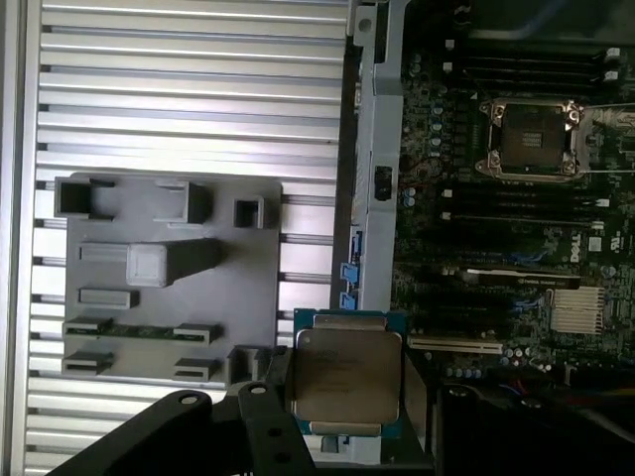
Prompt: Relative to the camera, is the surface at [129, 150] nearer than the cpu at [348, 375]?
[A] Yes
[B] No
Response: [B] No

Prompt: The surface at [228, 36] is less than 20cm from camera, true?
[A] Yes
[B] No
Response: [B] No

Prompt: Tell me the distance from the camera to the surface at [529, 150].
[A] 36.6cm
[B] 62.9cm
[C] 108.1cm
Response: [A] 36.6cm

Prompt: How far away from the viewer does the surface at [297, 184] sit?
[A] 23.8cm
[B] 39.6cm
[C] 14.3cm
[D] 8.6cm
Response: [B] 39.6cm

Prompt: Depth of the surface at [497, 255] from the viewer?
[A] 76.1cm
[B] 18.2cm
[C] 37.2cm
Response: [C] 37.2cm

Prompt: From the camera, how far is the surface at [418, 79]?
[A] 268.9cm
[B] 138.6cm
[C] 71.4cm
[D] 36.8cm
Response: [D] 36.8cm

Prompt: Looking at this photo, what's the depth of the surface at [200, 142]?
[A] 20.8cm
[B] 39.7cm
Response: [B] 39.7cm

